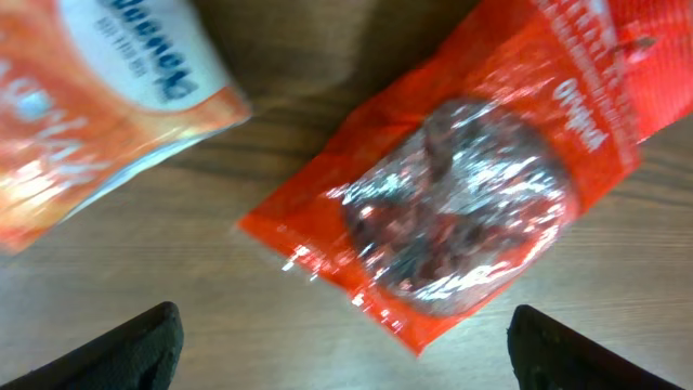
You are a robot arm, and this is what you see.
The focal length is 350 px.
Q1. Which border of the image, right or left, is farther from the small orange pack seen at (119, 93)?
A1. right

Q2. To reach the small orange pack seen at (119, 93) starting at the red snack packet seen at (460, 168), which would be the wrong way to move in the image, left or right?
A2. right

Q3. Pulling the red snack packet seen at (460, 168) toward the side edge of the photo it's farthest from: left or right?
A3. left

